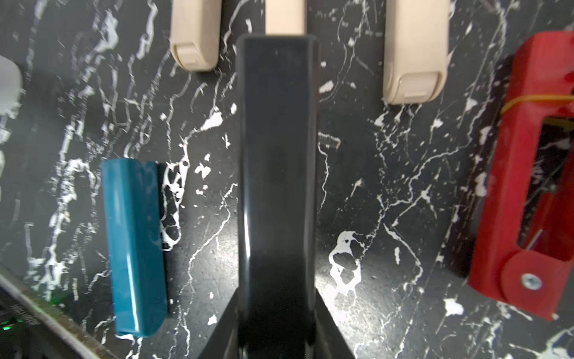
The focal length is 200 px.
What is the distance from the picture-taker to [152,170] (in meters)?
0.187

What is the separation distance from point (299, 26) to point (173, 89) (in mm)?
131

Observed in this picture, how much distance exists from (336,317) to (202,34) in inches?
8.94

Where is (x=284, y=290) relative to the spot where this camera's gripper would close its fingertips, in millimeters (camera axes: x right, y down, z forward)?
(1, -18, -32)

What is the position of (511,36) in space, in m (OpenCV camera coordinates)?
(0.150, -0.087, 0.130)

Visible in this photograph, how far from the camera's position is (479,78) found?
13.3 centimetres

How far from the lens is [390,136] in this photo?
0.145m

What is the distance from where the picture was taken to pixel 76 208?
8.67 inches

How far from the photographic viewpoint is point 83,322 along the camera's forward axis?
0.213m

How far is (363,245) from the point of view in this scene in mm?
147

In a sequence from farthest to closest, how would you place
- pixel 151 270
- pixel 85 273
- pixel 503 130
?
pixel 85 273, pixel 151 270, pixel 503 130

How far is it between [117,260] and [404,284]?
219 mm

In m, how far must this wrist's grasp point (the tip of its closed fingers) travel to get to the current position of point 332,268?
0.070

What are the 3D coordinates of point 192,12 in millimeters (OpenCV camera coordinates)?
(-67, -121, 155)

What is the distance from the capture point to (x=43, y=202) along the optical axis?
0.234 m

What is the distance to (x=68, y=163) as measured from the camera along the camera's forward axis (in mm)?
226

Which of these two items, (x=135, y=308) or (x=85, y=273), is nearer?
(x=135, y=308)

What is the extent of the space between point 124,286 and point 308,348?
0.542 ft

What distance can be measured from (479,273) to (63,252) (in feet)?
1.229

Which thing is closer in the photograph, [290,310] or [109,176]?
[290,310]

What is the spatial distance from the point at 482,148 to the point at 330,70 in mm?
114

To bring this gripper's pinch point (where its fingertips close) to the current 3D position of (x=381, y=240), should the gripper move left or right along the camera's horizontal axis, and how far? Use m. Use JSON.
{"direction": "right", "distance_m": 0.072}

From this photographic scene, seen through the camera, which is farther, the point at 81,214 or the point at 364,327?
the point at 81,214

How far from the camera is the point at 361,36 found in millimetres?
152

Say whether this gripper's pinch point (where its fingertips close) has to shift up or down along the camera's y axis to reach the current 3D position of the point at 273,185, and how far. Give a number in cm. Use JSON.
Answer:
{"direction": "up", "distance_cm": 4.9}

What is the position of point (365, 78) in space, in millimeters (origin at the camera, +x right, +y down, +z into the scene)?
(65, -72, 151)

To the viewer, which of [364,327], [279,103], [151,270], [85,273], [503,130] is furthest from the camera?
[85,273]
